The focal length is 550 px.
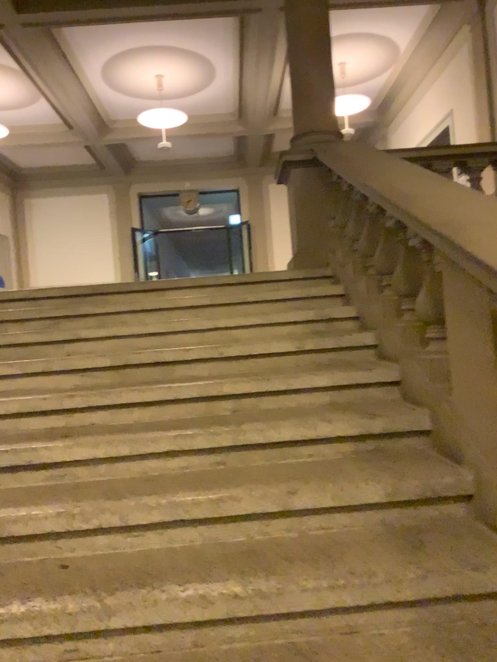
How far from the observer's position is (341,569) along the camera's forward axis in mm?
1492

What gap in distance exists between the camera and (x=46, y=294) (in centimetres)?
385

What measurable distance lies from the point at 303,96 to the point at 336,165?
119 cm

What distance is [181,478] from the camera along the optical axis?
1.89 meters

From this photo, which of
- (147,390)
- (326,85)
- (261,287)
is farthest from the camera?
(326,85)

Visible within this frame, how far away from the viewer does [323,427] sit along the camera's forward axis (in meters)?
2.16

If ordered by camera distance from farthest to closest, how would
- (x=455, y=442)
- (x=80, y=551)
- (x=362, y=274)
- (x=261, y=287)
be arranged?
(x=261, y=287) → (x=362, y=274) → (x=455, y=442) → (x=80, y=551)

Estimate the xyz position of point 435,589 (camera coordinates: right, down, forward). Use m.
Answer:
(0.48, 0.68, 1.40)

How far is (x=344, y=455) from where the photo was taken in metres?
2.02

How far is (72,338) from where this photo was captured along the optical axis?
308cm

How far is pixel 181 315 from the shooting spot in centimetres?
322

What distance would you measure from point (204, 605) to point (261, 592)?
15 centimetres

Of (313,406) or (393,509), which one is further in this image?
(313,406)

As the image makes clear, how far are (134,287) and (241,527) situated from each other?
236 centimetres

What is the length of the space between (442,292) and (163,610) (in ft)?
4.71

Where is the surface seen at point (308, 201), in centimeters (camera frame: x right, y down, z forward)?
(45, -91, 409)

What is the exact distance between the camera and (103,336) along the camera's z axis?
3072 mm

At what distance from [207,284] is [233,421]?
1557 millimetres

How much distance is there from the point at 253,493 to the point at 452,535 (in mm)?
614

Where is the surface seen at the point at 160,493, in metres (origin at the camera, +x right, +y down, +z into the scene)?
(-0.29, 0.56, 1.82)

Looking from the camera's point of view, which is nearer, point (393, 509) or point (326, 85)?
point (393, 509)

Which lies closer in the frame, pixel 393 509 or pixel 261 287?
pixel 393 509

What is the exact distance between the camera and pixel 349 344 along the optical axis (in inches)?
111
